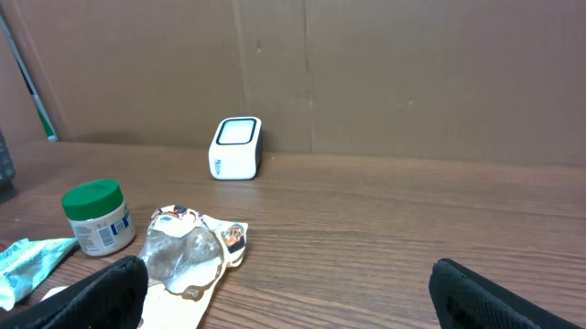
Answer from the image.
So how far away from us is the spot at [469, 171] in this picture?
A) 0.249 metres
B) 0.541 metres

B

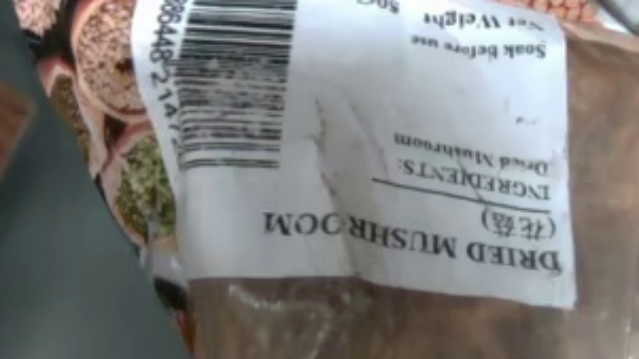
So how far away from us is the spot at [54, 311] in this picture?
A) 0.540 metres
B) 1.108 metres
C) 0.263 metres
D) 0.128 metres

D

